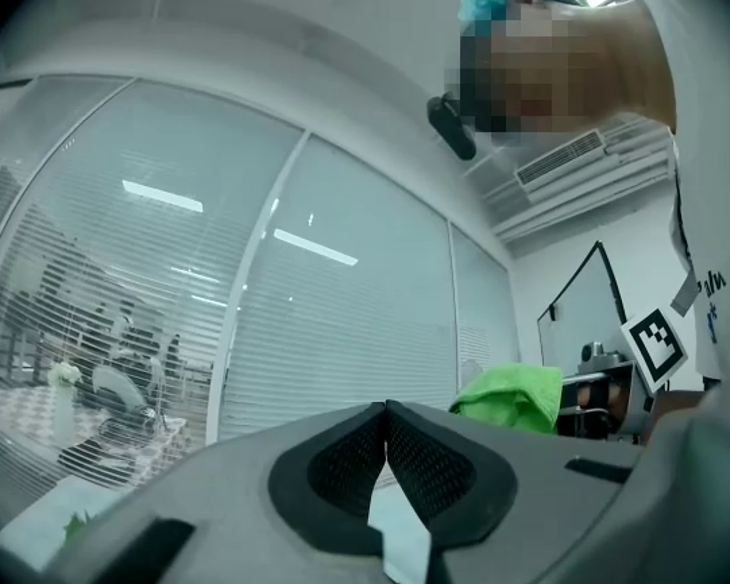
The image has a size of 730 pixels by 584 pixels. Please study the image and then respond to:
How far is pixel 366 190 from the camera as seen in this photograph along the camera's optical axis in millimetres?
1033

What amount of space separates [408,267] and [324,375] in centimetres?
66.1

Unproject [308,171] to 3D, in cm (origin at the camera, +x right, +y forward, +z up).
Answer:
(-26.9, 87.1, 56.5)

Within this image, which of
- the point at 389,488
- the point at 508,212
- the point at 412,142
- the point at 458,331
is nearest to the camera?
the point at 389,488

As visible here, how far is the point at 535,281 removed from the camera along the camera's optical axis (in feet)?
5.759

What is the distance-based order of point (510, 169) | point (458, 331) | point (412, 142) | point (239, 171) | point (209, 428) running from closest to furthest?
point (209, 428) → point (239, 171) → point (458, 331) → point (412, 142) → point (510, 169)

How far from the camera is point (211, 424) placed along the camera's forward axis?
0.427 m

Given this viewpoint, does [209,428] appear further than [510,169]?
No

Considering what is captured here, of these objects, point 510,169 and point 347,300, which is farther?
point 510,169

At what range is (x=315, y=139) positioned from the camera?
954 millimetres

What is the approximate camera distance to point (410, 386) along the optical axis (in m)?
0.831

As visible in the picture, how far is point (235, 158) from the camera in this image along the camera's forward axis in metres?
0.688

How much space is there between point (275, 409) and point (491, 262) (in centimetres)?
192.9

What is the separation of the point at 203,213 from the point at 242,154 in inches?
13.40

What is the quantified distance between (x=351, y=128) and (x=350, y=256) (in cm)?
94.1

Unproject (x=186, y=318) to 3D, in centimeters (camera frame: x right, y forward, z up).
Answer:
(-51.9, 48.7, -7.3)

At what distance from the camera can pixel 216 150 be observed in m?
0.648

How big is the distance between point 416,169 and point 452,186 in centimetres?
49.2

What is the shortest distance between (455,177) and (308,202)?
5.322 feet

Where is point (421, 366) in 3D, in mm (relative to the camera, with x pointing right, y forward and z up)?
(264, 893, -348)

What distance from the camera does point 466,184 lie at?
6.057ft

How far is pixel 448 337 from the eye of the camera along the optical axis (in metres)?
1.048

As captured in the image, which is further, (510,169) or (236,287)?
(510,169)
